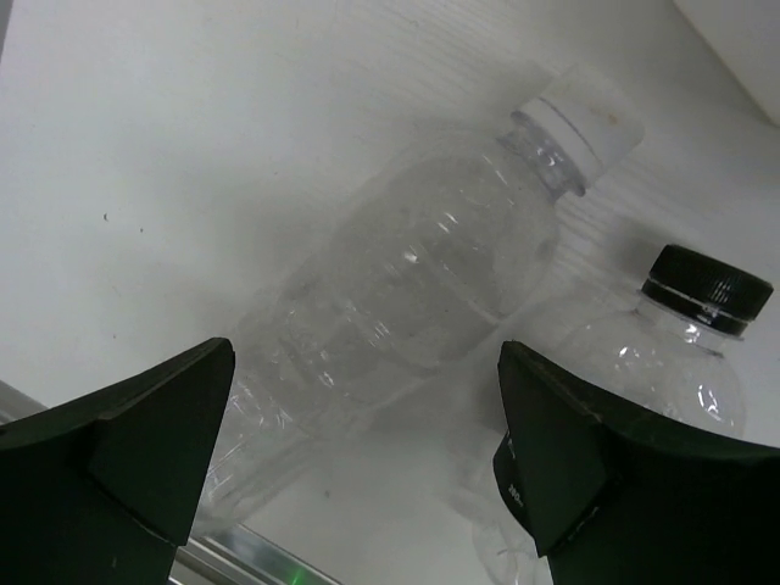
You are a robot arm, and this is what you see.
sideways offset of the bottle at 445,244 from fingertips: 0.030 m right
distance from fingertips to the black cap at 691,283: 0.100 m
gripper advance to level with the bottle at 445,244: 0.050 m
